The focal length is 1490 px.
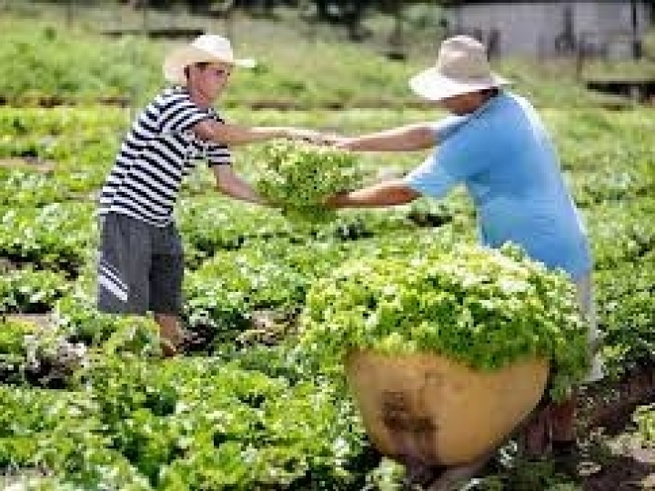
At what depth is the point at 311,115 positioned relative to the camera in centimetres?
2998

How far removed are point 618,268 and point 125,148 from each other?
5.13 m

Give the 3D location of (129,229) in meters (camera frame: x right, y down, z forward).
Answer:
(-1.24, -0.10, 9.31)

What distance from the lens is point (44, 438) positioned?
7184 millimetres

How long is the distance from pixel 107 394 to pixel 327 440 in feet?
3.75

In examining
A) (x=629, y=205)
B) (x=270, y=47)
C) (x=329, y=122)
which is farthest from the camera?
(x=270, y=47)

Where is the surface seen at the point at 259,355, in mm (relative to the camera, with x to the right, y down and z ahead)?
(-422, 689, 9289)

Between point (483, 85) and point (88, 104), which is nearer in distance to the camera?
point (483, 85)

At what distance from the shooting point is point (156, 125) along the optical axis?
29.9ft

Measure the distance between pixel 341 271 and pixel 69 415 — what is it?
62.6 inches

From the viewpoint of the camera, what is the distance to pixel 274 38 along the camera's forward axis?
44.4 m

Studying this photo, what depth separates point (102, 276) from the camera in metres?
9.46

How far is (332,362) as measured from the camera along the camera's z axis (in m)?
7.50

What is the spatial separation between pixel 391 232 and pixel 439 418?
26.7ft

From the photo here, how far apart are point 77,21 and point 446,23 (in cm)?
2041

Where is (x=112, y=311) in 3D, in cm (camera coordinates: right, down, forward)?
(-135, 41, 938)

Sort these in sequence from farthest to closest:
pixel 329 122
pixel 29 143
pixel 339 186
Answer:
1. pixel 329 122
2. pixel 29 143
3. pixel 339 186

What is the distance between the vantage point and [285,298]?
1121cm

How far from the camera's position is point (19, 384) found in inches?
340

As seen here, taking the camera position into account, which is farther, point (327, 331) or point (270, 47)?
point (270, 47)

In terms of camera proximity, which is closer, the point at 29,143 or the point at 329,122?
the point at 29,143

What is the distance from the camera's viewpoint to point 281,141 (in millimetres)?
9094

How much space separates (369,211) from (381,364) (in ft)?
28.6
